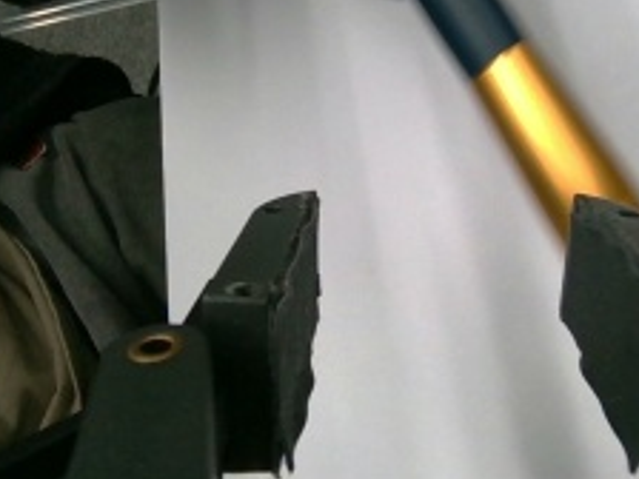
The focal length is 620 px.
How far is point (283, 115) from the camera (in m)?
0.253
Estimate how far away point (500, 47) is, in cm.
13.0
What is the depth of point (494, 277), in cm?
21.3
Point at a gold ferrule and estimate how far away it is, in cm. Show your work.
Position in the image: (566, 158)
Opposite edges: (521, 160), (582, 123)
Apparent span = √((582 - 521)² + (160 - 123)²) = 71 px
Actual span ≈ 1.4 cm
Distance from the camera = focal length × actual span / apparent span = 620 × 1.4 / 71 = 12.2 cm
